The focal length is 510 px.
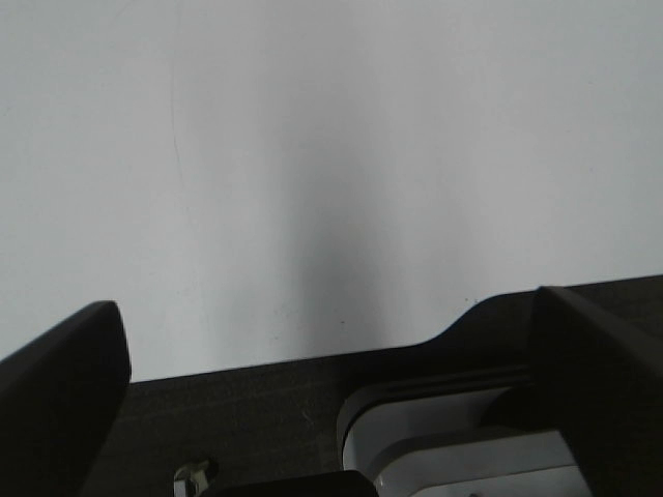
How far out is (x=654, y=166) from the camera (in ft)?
1.107

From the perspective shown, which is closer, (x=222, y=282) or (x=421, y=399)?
(x=222, y=282)

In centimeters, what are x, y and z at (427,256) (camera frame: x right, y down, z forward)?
(6.2, 1.9, 32.2)

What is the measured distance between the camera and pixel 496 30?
1.110 ft

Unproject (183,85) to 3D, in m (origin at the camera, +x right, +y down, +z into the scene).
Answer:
(-0.092, -0.088, 0.323)

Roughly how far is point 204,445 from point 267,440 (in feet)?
0.455

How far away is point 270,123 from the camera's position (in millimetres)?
324

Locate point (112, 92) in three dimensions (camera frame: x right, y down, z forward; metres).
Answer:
(-0.135, -0.083, 0.320)

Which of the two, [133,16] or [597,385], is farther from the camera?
[133,16]

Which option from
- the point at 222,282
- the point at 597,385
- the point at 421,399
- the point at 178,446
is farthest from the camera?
the point at 178,446

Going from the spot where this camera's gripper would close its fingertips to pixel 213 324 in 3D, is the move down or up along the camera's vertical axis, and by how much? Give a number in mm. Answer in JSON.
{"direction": "down", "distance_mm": 28}

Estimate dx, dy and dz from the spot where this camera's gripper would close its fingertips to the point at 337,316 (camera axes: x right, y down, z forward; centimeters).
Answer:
(0.5, 2.4, 19.4)

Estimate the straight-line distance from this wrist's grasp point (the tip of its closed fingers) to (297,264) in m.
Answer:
0.197

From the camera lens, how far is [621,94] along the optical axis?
1.115ft

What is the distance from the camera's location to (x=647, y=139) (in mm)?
339

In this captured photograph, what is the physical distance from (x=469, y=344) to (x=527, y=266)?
74.9 cm

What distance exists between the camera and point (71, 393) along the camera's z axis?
0.097m

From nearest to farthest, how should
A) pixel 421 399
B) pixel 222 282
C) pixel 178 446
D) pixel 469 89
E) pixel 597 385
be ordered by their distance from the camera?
pixel 597 385 → pixel 222 282 → pixel 469 89 → pixel 421 399 → pixel 178 446

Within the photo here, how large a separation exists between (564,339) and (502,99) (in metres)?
0.259

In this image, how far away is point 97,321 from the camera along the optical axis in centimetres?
10.6

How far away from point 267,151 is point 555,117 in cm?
18.8

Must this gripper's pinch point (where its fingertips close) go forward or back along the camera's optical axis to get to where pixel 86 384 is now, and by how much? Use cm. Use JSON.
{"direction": "back", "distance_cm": 1.9}

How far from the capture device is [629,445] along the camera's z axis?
88mm

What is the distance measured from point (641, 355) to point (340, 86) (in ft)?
0.886

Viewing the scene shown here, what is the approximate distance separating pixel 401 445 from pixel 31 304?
0.392m

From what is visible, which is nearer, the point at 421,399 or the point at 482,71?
the point at 482,71

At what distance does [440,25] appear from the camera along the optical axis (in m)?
0.337
